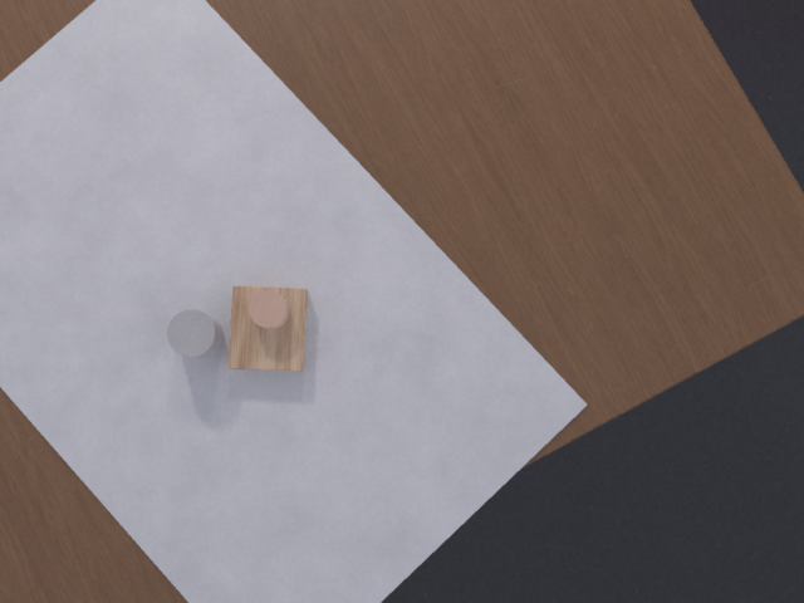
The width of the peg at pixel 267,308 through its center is 3.7 cm.
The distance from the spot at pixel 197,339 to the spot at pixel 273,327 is 7.4 cm.
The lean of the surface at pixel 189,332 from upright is 90°.
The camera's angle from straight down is 6°.
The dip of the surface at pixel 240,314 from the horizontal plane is 0°.
